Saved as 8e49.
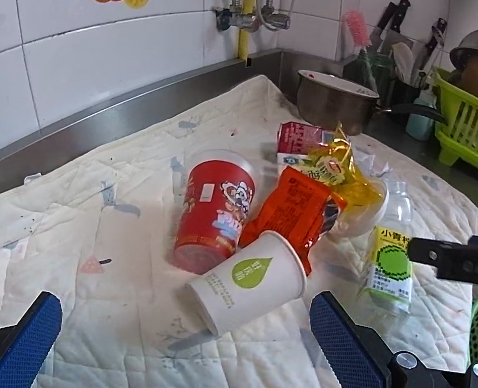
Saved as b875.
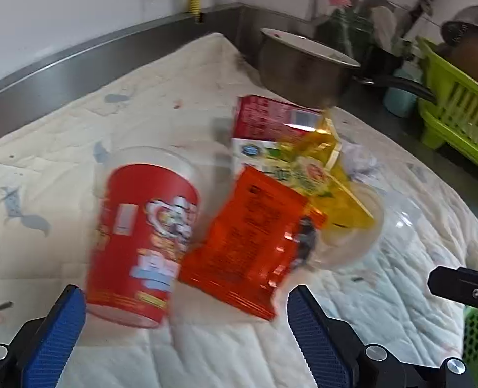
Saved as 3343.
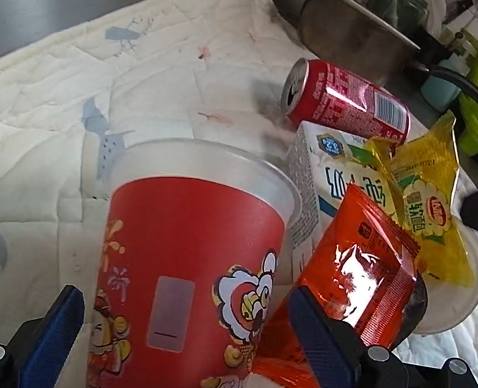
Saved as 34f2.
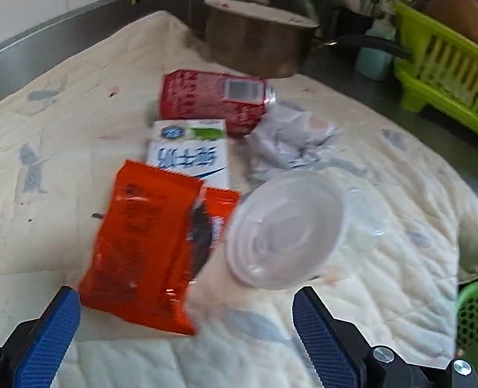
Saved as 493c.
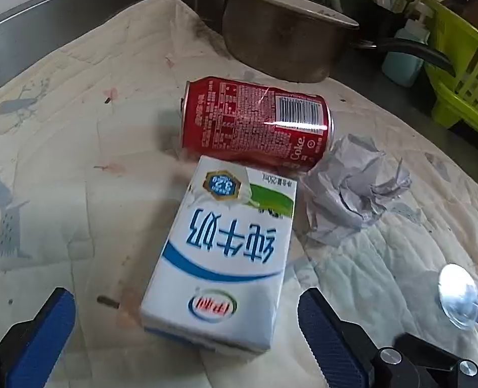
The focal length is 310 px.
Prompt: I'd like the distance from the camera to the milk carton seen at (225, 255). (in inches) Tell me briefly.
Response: Maybe 6.0 inches.

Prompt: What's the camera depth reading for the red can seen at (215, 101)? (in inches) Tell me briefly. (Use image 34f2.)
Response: It's roughly 11.3 inches from the lens.

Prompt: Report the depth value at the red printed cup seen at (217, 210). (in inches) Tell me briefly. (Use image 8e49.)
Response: About 11.5 inches.

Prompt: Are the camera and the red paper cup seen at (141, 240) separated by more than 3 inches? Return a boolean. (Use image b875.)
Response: True

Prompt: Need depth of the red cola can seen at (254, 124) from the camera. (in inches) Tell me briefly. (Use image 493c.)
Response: The depth is 8.2 inches.

